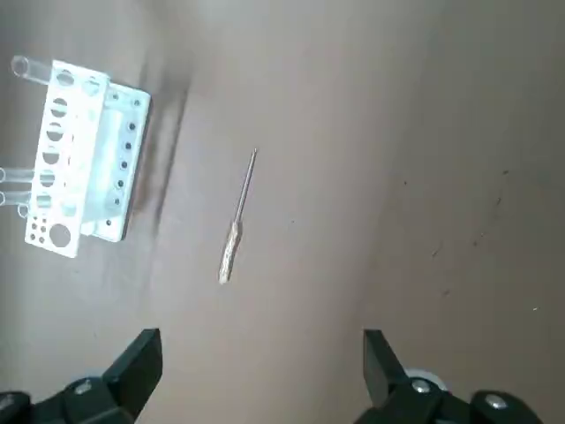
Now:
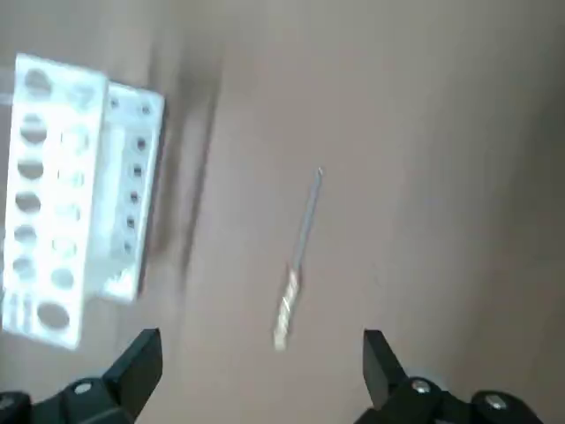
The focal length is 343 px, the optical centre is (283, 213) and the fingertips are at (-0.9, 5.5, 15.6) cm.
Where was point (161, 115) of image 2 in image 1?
[148, 107]
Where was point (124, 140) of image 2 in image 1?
[120, 122]
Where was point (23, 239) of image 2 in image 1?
[45, 181]
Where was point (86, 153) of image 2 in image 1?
[91, 126]
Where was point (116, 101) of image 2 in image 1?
[116, 95]
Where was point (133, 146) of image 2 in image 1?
[126, 128]
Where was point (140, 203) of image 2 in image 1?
[128, 170]
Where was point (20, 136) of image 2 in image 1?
[50, 113]
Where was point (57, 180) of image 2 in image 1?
[71, 142]
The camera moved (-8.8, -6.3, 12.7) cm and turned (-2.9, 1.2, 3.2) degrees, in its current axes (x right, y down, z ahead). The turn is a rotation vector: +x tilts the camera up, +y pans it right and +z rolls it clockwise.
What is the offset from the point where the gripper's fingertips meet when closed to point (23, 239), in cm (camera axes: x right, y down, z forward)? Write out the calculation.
In image 1: (45, 181)
Lens distortion: small
Without the rotation = (45, 181) rotated by (2.9, -1.2, -3.2) degrees = (31, 177)
Disparity in y = 177 - 239 = -62 px
Pixels from centre = 177 - 213 = -36 px
Depth = (focal length * move down - pixels from centre * move ahead) / disparity = (343 * (-6.3) - (-36) * 12.7) / (-62) = (-2160.9 - (-457.2)) / (-62) = -1703.7 / (-62) = 27.5 cm
Right of the camera ≈ -21.1 cm
Down from the camera ≈ 2.1 cm
From the fingertips = (right, down, depth) - fingertips = (-21.1, 2.1, 27.5) - (-0.9, 5.5, 15.6) = (-20.2, -3.4, 11.9) cm
Is that point where the fingertips would close? no
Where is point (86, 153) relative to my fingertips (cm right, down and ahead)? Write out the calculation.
In image 1: (91, 126)
Lens distortion: small
Without the rotation = (91, 126) rotated by (2.9, -1.2, -3.2) degrees = (74, 117)
Disparity in y = 117 - 153 = -36 px
Pixels from centre = 117 - 213 = -96 px
Depth = (focal length * move down - pixels from centre * move ahead) / disparity = (343 * (-6.3) - (-96) * 12.7) / (-36) = (-2160.9 - (-1219.2)) / (-36) = -941.7 / (-36) = 26.2 cm
Right of the camera ≈ -15.3 cm
Down from the camera ≈ -4.6 cm
From the fingertips = (right, down, depth) - fingertips = (-15.3, -4.6, 26.2) - (-0.9, 5.5, 15.6) = (-14.4, -10.1, 10.6) cm
Is that point where the fingertips would close? no
